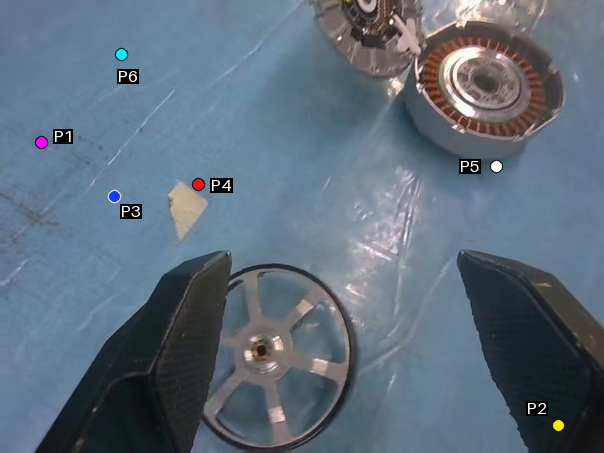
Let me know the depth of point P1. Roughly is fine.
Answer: I'd say 24cm.
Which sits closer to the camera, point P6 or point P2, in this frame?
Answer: Going with point P2.
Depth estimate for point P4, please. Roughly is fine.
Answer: Estimated at 24cm.
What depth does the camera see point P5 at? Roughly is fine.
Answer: The depth is 24cm.
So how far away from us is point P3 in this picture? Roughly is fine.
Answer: About 23cm from the camera.
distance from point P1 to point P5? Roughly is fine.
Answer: I'd say 30cm.
